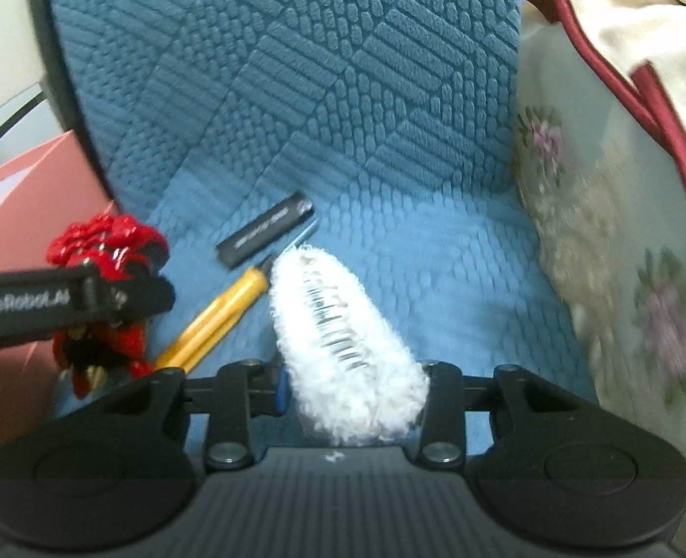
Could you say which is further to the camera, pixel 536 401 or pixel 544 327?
pixel 544 327

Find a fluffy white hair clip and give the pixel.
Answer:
(340, 335)

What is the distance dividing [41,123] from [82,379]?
0.812 meters

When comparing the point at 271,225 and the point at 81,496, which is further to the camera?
the point at 271,225

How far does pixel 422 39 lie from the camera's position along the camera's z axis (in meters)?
0.211

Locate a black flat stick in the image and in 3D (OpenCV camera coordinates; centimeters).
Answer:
(267, 236), at (-6.1, -3.4, 28.5)

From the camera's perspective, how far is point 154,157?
28.2cm

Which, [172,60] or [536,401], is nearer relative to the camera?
[536,401]

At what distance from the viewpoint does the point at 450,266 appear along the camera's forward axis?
25.1 cm

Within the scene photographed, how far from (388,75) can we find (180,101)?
0.167 metres

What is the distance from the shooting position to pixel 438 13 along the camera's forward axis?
19.7 cm

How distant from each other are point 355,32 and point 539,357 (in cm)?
24.7

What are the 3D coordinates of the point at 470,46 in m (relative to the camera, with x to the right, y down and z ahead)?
(0.092, -0.164, 0.210)

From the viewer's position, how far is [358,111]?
0.838ft

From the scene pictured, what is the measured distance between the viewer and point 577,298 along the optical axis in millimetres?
205

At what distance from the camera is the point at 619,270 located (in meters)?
0.166

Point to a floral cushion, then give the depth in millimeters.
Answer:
(625, 276), 159 millimeters

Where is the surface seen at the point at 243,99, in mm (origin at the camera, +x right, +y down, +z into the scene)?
(-77, -139, 250)

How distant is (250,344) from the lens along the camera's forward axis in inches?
9.03

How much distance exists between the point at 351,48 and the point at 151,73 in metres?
0.162
